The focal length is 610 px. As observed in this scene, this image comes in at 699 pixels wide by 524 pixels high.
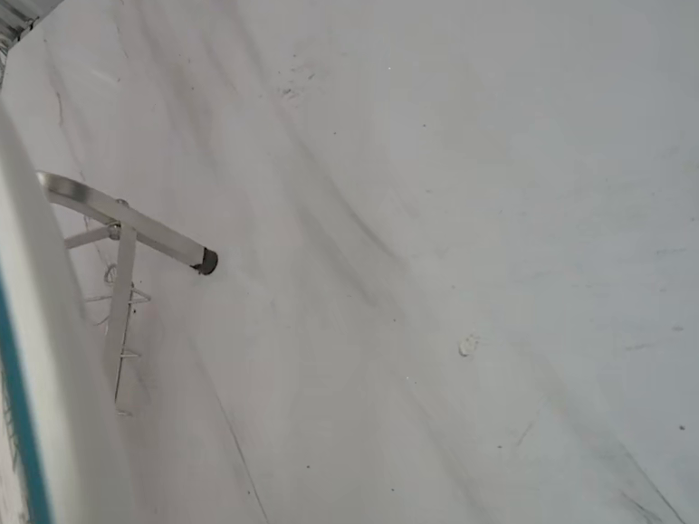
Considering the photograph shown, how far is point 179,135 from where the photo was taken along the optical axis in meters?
0.47

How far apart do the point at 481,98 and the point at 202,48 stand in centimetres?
24.1

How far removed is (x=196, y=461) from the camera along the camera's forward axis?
0.36m

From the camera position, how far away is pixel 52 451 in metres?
0.06

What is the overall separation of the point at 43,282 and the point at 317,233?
30.9cm

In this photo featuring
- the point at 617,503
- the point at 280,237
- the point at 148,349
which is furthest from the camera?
the point at 148,349

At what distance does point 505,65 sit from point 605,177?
0.256 ft

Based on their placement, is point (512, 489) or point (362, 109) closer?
point (512, 489)

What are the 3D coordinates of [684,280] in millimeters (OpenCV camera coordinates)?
(118, 9, 283)

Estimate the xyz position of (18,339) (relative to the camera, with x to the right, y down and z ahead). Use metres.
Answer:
(-0.036, 0.008, 0.061)

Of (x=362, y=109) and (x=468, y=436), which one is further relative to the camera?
(x=362, y=109)

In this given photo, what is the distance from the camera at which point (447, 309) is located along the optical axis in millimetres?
321

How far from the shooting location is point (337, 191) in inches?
14.88

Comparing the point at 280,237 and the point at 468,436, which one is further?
the point at 280,237

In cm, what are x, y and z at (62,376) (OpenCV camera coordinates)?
(-3.2, 1.2, 6.3)

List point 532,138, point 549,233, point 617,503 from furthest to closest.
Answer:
1. point 532,138
2. point 549,233
3. point 617,503

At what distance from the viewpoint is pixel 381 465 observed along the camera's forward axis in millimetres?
307

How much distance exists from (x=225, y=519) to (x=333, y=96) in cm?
24.8

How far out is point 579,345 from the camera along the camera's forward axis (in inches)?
11.41

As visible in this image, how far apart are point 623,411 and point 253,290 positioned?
7.71 inches

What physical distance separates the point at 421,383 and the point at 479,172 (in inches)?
3.96

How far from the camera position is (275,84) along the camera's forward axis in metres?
0.44

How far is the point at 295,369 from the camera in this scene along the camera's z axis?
349 mm
